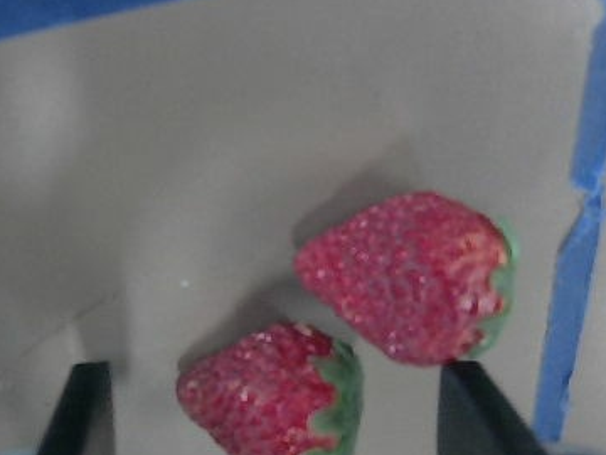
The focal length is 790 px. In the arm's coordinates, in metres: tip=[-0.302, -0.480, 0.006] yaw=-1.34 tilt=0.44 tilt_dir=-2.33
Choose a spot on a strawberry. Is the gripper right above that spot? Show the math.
Strawberry: at (276, 398)
Spot straight below the gripper: (276, 397)
Error right in the picture ≈ -0.003 m
Error up in the picture ≈ 0.012 m
Picture right, in the arm's axes = (cos(yaw), sin(yaw)) = (cos(-1.34), sin(-1.34)) = (0.229, -0.973)
Picture up, in the arm's axes = (-sin(yaw), cos(yaw)) = (0.973, 0.229)
Move = error right × picture right + error up × picture up = -0.003 × (0.229, -0.973) + 0.012 × (0.973, 0.229) = (0.011, 0.006) m
Goal = tip + move = (-0.302, -0.480) + (0.011, 0.006) = (-0.291, -0.474) m
Distance to move = √(0.011² + 0.006²) = 0.013 m
Lined up (within 0.02 m)? 0.013 < 0.02, so yes
